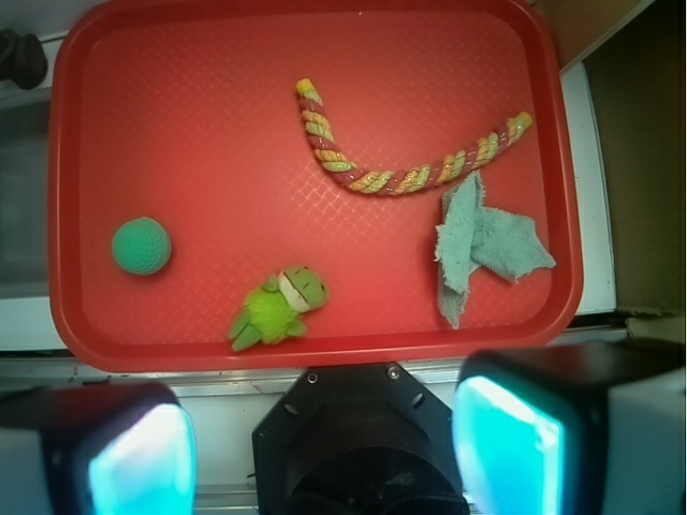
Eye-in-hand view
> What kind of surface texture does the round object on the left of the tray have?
It has a dimpled, bumpy texture all over.
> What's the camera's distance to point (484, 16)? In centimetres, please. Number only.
27.5
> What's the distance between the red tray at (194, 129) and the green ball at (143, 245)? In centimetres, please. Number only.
10.1
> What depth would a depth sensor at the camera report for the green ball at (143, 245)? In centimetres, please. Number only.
23.9
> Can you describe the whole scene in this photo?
A red tray holds a curved, twisted multicoloured rope-like item, a teal-green ball, a small green plush toy and a crumpled pale teal cloth. Dark gripper parts with glowing cyan-white areas show along the bottom edge of the view.
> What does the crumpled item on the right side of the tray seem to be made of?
It seems to be made of soft woven fabric.
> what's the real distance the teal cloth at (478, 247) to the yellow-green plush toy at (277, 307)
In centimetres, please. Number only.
15.4
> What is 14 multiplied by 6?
14 multiplied by 6 is 84.
